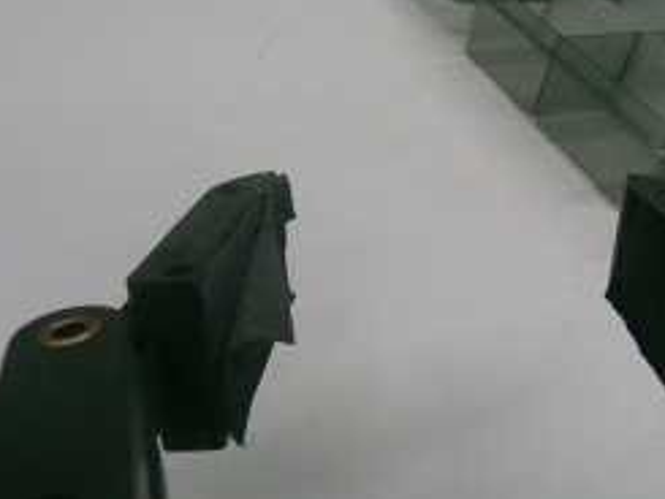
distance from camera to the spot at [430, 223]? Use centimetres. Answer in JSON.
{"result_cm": 20.4}

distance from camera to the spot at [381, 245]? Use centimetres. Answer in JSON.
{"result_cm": 19.4}

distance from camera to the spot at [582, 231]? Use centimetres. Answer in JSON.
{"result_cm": 20.8}

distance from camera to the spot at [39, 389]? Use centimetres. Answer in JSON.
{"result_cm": 6.7}

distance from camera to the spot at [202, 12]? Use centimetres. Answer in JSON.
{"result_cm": 29.2}

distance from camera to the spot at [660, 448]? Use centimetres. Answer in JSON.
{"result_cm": 14.9}

